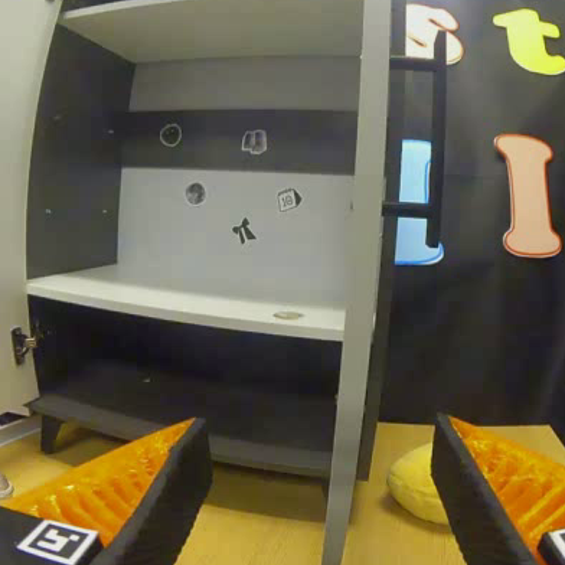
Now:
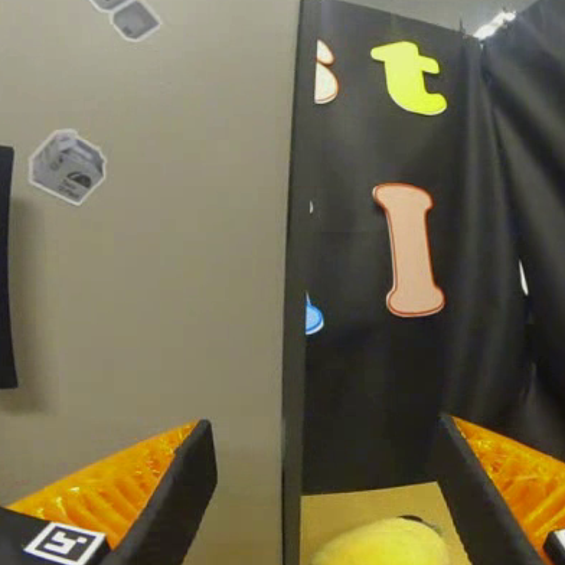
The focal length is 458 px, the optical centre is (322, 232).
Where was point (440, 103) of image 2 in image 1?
[561, 63]
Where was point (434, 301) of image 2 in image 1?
[551, 245]
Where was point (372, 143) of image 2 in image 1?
[495, 99]
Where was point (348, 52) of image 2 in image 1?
[472, 20]
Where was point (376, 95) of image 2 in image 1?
[499, 57]
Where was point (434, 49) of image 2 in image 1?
[554, 15]
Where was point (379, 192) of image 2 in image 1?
[501, 142]
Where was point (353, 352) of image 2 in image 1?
[470, 285]
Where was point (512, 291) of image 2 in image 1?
out of view
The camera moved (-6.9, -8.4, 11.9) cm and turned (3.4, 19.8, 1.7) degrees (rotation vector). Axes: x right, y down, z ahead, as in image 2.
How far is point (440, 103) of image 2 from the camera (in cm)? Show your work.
Same point in image 1: (561, 63)
Lens distortion: too large to triangulate
Estimated depth ≈ 113.9 cm
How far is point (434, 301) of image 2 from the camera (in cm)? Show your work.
Same point in image 1: (551, 245)
Lens distortion: too large to triangulate
Estimated depth ≈ 93.5 cm
